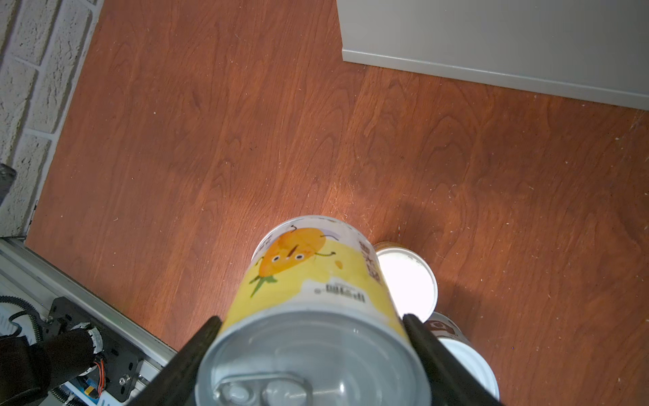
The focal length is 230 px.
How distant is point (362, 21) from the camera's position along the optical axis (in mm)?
235

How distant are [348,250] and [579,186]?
297 mm

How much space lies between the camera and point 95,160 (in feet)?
1.33

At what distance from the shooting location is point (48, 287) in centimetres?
39.9

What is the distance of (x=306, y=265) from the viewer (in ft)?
0.26

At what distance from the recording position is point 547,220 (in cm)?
23.7

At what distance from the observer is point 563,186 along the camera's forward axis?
236mm

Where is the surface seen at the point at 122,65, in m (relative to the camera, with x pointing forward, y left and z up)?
(0.407, 0.337, 0.221)

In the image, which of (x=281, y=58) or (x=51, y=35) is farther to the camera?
(x=51, y=35)

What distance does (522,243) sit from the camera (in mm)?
241

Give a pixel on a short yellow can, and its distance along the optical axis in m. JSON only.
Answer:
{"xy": [316, 281], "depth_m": 0.072}

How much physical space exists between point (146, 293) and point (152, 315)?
33mm

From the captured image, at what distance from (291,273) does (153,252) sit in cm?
37.3

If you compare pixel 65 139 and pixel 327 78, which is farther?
pixel 65 139

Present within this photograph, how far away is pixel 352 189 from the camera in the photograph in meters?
0.29

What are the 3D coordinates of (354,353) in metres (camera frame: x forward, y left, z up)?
(0.066, -0.013, -0.042)

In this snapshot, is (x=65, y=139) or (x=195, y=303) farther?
(x=65, y=139)

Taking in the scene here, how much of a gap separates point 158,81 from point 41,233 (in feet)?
1.15
